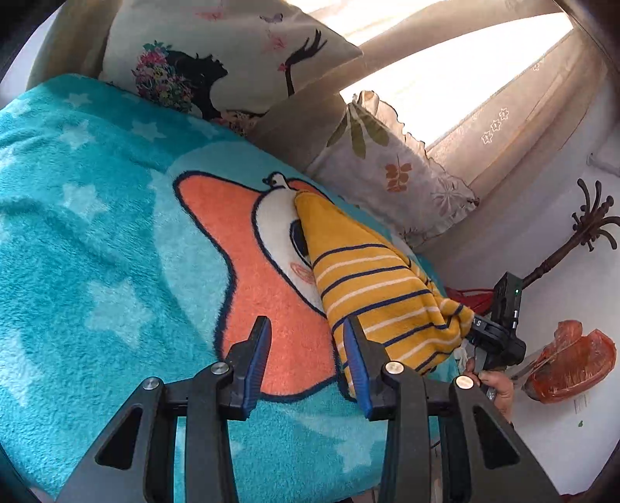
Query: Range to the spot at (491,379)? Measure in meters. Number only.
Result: 0.208
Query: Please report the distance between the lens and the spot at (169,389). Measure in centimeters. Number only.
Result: 6.5
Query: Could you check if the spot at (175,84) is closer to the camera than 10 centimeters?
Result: no
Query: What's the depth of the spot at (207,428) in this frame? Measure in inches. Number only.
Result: 1.9
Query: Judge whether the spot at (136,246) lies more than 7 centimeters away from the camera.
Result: yes
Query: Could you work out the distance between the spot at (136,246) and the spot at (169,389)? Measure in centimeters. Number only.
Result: 14.9
